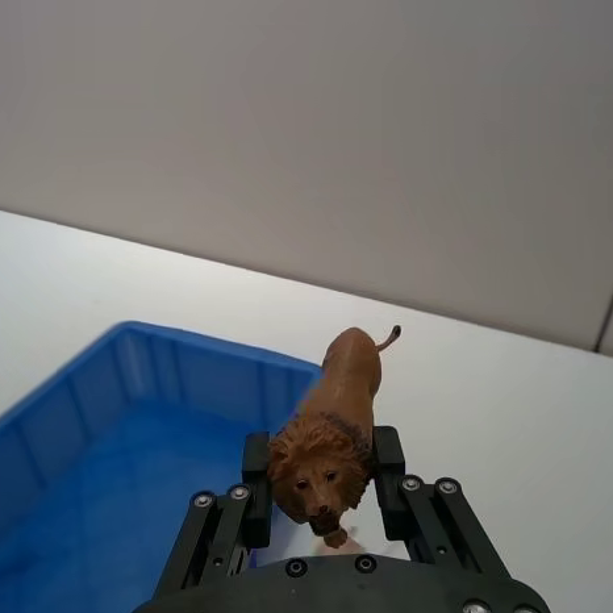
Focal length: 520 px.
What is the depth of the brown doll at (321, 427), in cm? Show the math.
Physical span ≈ 2.6 cm
Endpoints: (288, 421), (372, 438)
Span in the image = √((372 - 288)² + (438 - 421)²) = 86 px
Distance from the camera = focal length × physical span / span in the image = 520 × 2.6 / 86 = 15.7 cm
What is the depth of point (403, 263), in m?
0.550
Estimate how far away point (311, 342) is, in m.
0.512
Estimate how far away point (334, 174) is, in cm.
53.4
